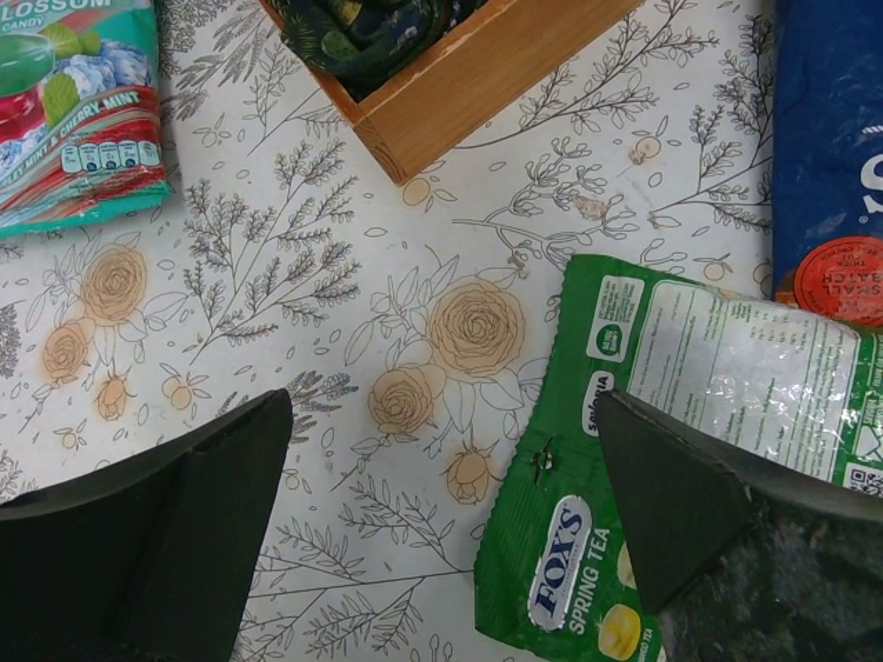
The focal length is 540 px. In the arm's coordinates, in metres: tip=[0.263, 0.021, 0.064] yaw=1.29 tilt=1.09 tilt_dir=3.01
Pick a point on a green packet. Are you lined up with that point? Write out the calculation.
Green packet: pixel (782, 382)
Spot straight below the gripper: (487, 415)
Gap right in the picture ≈ 0.093 m
Gap up in the picture ≈ 0.006 m
Picture right, in the arm's axes = (cos(yaw), sin(yaw)) = (cos(1.29), sin(1.29)) = (0.277, 0.961)
Picture up, in the arm's axes = (-sin(yaw), cos(yaw)) = (-0.961, 0.277)
Move = gap right × picture right + gap up × picture up = 0.093 × (0.277, 0.961) + 0.006 × (-0.961, 0.277) = (0.020, 0.091) m
New position = tip + move = (0.263, 0.021) + (0.020, 0.091) = (0.283, 0.112) m
Length of the move = √(0.020² + 0.091²) = 0.093 m
Lined up (within 0.02 m)? 0.093 ≥ 0.02, so no
